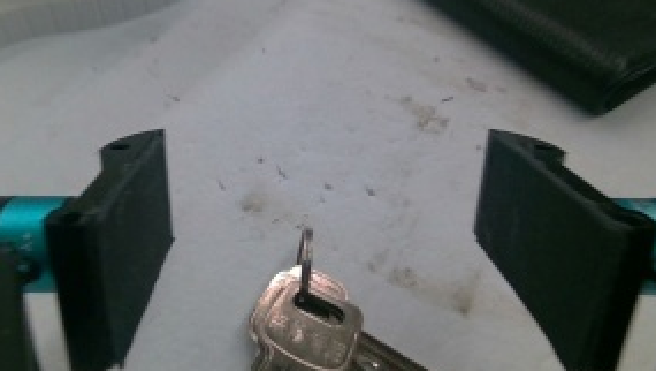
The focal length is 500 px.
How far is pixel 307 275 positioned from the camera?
0.14 metres

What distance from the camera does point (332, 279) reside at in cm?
14.6

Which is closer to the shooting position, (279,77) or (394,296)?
(394,296)

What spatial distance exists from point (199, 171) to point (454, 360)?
97 mm

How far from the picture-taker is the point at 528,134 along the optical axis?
7.59 inches

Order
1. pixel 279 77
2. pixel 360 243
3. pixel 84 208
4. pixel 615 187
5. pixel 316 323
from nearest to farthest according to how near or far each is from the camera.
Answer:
pixel 84 208 → pixel 316 323 → pixel 360 243 → pixel 615 187 → pixel 279 77

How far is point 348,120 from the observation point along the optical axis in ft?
0.62

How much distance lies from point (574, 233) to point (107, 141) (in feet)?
0.49

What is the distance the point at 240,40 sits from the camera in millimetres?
215

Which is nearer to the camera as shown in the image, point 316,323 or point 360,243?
point 316,323

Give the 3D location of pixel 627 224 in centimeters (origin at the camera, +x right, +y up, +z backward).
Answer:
(4.2, -0.5, -7.5)

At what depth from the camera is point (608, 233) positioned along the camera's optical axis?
0.07 m

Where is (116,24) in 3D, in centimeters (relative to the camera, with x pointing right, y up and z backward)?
(-9.6, 7.3, -21.6)

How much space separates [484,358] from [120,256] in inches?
3.95

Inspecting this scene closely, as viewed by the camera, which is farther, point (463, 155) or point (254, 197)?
point (463, 155)

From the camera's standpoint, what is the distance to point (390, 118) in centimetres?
19.2

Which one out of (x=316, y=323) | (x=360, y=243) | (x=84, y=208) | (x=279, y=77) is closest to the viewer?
(x=84, y=208)

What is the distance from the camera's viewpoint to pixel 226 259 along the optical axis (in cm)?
14.8

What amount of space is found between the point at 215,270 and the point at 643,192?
0.477 ft

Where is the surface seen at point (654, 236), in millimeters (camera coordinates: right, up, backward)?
(45, -7, -74)

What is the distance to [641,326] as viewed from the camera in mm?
147

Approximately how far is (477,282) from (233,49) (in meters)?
0.13

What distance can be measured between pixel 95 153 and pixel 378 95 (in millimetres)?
109
